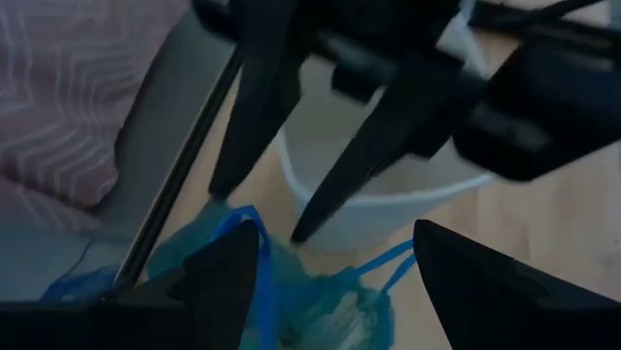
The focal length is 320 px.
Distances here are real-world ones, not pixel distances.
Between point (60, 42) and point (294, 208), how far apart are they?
0.893 meters

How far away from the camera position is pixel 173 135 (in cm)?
132.2

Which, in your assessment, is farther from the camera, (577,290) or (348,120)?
(348,120)

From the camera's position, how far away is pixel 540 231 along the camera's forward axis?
20.34 inches

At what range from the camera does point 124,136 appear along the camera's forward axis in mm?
1313

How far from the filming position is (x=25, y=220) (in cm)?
92.7

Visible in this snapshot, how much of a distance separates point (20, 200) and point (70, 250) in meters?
0.360

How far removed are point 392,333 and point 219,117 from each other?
44.8 cm

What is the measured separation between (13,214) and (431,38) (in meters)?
1.160

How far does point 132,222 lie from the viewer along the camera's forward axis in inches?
46.80

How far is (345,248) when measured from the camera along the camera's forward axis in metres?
0.478

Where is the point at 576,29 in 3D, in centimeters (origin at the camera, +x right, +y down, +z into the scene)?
(57.9, -31.6, 69.6)

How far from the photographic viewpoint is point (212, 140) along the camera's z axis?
561mm

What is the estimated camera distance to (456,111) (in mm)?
124

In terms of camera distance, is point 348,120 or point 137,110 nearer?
point 348,120

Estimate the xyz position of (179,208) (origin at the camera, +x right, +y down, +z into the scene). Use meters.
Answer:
(-0.208, 0.053, 0.510)

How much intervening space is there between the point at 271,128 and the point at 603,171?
26.85 inches

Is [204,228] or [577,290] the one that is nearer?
[577,290]

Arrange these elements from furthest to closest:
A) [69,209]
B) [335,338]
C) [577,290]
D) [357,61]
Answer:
[69,209] → [335,338] → [357,61] → [577,290]

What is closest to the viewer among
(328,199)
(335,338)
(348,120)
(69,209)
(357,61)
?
(328,199)

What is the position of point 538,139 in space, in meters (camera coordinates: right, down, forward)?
(0.092, -0.014, 0.128)

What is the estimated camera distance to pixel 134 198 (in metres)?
1.217

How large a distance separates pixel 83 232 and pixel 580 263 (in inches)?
56.40
